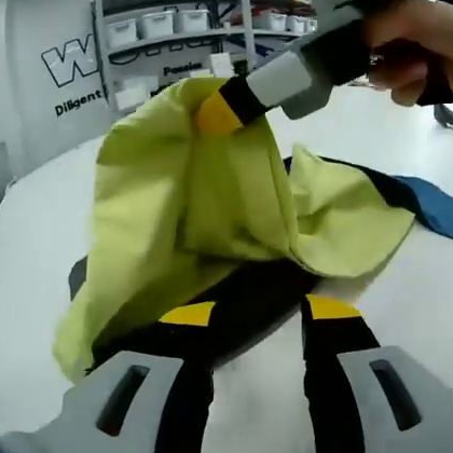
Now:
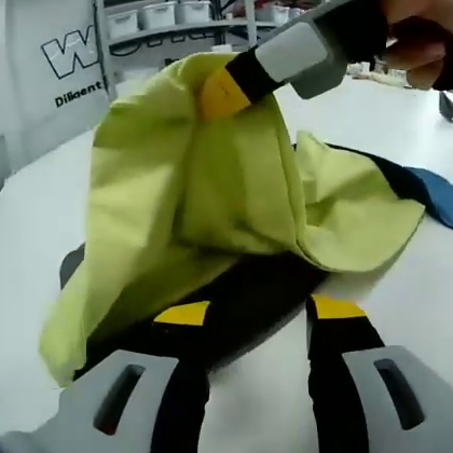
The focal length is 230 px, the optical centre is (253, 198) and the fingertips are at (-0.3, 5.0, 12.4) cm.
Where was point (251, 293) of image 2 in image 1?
[250, 296]
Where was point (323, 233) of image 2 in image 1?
[316, 241]
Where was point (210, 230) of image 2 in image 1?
[211, 239]
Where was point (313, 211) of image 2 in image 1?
[305, 222]
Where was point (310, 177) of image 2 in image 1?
[303, 190]
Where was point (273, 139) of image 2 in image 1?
[265, 159]
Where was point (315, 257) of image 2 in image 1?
[308, 263]
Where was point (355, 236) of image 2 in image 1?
[347, 243]
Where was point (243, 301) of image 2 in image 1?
[242, 304]
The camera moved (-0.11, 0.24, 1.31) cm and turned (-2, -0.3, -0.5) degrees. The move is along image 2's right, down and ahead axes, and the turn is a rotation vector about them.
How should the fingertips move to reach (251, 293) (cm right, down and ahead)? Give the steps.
Match in image 1: (250, 296)
Lens distortion: small
With the camera's turn undone = (250, 296) rotated by (2, 0.3, 0.5) degrees = (250, 287)
Parallax in y = 287 - 293 = -6 px, too small to triangulate
Depth: about 15.0 cm
Right of the camera: about -0.1 cm
Down from the camera: about 6.6 cm
Offset = (right, down, depth) - fingertips = (-0.1, 6.6, 15.0) - (-0.3, 5.0, 12.4) = (0.2, 1.6, 2.6) cm
Is that point where the fingertips would close? no
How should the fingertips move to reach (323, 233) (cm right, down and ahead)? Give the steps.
Match in image 1: (316, 241)
Lens distortion: small
With the camera's turn undone = (316, 241) rotated by (2, 0.3, 0.5) degrees = (317, 233)
Parallax in x = 317 - 323 = -6 px, too small to triangulate
Depth: about 18.6 cm
Right of the camera: about 5.9 cm
Down from the camera: about 2.9 cm
Offset = (right, down, depth) - fingertips = (5.9, 2.9, 18.6) - (-0.3, 5.0, 12.4) = (6.2, -2.1, 6.2) cm
Is that point where the fingertips would close? no
